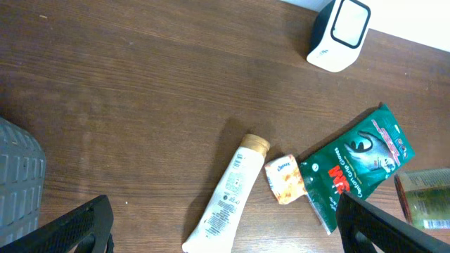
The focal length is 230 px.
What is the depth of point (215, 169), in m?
0.39
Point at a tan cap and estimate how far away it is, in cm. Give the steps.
Position in the image: (254, 143)
Opposite edges: (243, 137), (268, 150)
Size in pixels = sqrt((268 - 243)^2 + (150 - 137)^2) = 28 px
True size: about 4.6 cm
Depth = focal length * true size / size in pixels = 230 * 4.6 / 28 = 37.8 cm
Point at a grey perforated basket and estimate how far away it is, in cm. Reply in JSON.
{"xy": [22, 157], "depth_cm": 22.3}
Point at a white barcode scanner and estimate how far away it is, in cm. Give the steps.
Position in the image: (341, 23)
Opposite edges: (314, 25), (362, 42)
Size in pixels = sqrt((362 - 314)^2 + (42 - 25)^2) = 51 px
True size: about 10.5 cm
Depth = focal length * true size / size in pixels = 230 * 10.5 / 51 = 47.4 cm
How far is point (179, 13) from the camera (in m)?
0.41
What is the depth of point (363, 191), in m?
0.46
